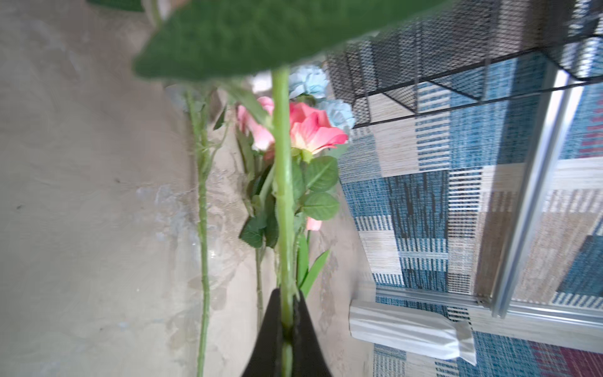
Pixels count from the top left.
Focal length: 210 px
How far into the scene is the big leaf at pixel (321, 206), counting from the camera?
~0.255 m.
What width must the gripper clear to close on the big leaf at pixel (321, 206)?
~0.041 m.
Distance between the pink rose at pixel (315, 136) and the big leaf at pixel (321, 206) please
~0.078 m.
